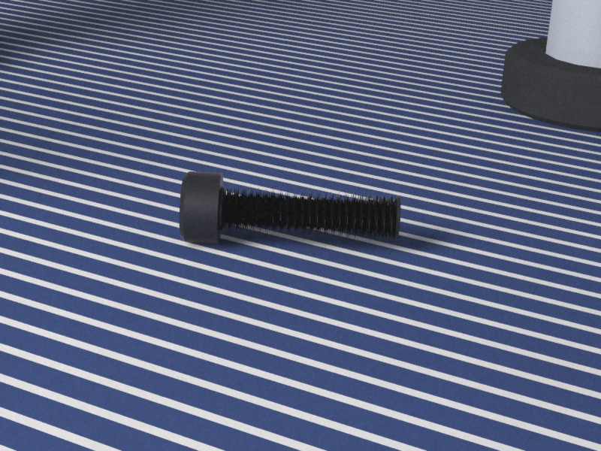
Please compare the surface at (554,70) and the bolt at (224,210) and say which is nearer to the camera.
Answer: the bolt at (224,210)
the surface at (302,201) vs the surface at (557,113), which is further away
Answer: the surface at (557,113)
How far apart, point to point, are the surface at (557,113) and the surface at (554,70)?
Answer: about 2.6 cm
